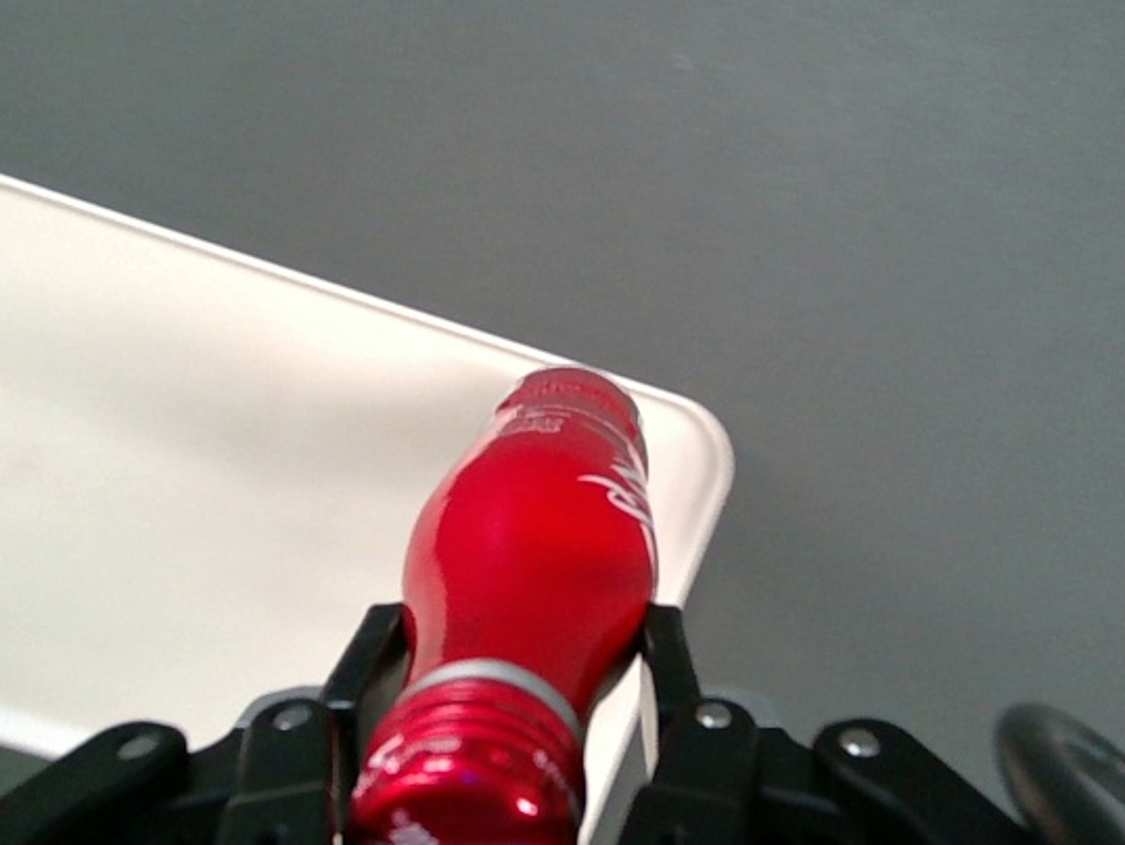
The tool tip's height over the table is 216 mm.
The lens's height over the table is 358 mm.
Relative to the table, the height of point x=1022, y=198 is 0 mm.
